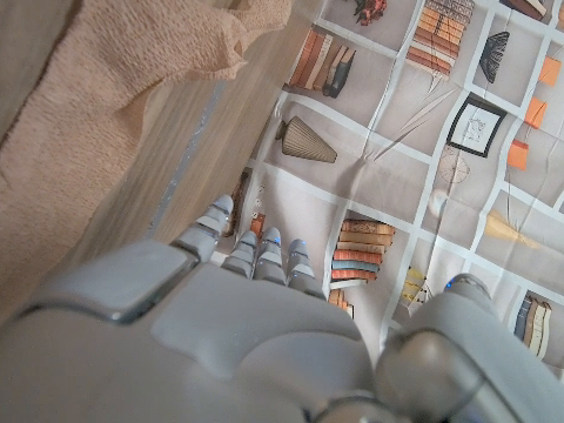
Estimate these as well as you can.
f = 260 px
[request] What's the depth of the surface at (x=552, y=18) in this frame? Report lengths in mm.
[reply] Estimated at 555 mm.
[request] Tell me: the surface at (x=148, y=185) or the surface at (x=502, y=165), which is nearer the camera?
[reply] The surface at (x=148, y=185), it seems.
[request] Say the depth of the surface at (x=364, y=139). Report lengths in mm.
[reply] 553 mm, roughly.
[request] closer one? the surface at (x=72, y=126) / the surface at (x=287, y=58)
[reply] That's the surface at (x=72, y=126).
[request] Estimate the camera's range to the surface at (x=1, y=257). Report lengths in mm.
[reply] About 132 mm from the camera.
